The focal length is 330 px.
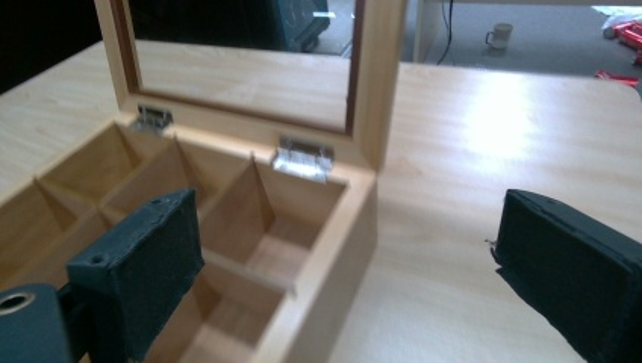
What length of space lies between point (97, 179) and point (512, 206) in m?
0.293

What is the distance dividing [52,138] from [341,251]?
0.434 m

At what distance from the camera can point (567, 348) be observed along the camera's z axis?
0.179 metres

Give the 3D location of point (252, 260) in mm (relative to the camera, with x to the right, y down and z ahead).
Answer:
(-51, 59, 244)

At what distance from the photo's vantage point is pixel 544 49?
1.650 meters

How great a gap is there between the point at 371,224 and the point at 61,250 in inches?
7.29

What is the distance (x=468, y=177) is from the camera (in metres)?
0.272

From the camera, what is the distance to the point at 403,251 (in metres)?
0.234

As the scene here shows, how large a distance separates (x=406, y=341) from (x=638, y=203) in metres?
0.196

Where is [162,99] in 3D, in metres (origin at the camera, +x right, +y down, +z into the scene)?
(-0.120, -0.063, 0.250)

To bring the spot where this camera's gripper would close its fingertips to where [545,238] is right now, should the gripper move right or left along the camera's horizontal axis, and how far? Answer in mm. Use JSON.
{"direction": "right", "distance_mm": 41}

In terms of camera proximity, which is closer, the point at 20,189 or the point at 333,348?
the point at 333,348

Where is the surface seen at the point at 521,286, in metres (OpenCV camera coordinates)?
(0.050, 0.026, 0.080)

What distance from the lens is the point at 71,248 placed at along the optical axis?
0.629 feet

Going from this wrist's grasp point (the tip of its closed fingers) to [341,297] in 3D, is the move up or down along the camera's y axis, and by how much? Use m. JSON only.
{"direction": "down", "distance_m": 0.060}

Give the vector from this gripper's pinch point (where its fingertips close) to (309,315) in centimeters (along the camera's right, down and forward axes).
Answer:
(-1.3, 5.1, 2.8)

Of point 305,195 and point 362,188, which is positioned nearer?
point 362,188

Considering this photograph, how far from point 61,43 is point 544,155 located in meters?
1.227

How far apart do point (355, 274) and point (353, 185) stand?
0.057m

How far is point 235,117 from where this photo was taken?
0.227m

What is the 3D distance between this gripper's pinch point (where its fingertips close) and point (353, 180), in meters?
0.085

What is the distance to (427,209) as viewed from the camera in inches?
10.08

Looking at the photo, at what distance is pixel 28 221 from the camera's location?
8.88 inches

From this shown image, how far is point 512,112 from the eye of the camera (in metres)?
0.319

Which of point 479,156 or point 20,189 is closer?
point 20,189

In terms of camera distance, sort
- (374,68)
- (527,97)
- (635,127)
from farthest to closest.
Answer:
1. (527,97)
2. (635,127)
3. (374,68)

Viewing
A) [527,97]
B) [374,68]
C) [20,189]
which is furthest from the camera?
[527,97]
